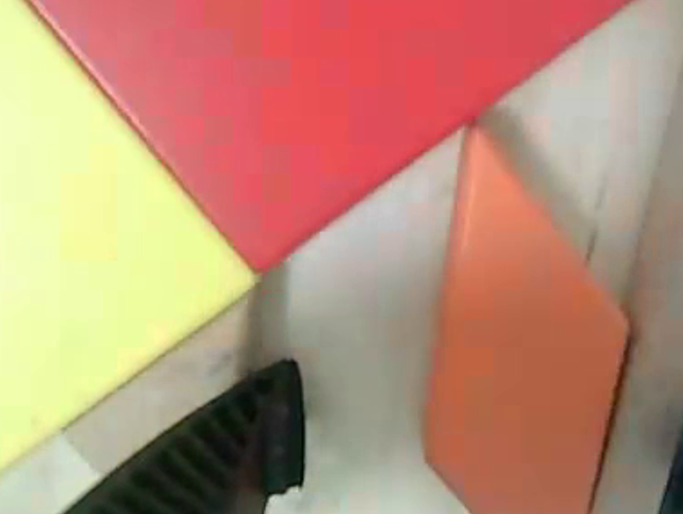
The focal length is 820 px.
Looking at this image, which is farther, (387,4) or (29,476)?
(29,476)

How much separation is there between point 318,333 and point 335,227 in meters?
0.017

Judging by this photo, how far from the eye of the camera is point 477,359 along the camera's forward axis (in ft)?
0.395

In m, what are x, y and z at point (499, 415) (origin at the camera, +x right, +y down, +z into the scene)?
(0.024, 0.024, 0.123)

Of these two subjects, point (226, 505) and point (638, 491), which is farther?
point (638, 491)

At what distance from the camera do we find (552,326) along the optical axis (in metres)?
0.118

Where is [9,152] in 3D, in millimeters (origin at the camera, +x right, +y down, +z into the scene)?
(-46, -14, 114)

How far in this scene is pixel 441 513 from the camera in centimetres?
13.4

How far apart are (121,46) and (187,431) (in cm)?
5.1

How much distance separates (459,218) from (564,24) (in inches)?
1.14

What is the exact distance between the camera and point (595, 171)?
11.9cm

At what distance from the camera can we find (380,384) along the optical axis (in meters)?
0.128

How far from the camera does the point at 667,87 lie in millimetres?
115

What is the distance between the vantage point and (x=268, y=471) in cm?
11.2

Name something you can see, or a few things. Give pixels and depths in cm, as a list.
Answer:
- red triangle [297,44]: 10.9 cm
- yellow triangle [26,227]: 11.7 cm
- orange parallelogram [521,371]: 12.1 cm

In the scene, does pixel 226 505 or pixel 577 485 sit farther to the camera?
pixel 577 485

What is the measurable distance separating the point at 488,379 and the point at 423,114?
40 mm

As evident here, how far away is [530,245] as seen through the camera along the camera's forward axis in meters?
0.115
